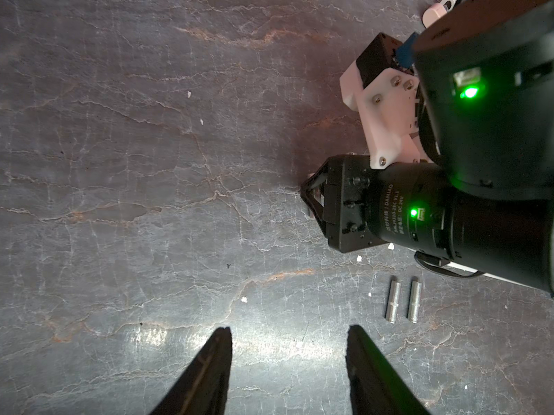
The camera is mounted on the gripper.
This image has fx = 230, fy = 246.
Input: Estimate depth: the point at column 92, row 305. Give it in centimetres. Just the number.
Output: 22.1
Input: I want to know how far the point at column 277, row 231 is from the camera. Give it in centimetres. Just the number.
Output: 26.2
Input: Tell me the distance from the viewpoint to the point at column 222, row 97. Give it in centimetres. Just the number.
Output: 25.6
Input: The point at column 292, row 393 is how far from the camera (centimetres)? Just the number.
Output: 25.6
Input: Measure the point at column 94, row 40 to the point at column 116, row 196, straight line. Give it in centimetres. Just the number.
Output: 14.3
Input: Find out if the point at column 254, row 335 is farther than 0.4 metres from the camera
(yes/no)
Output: no
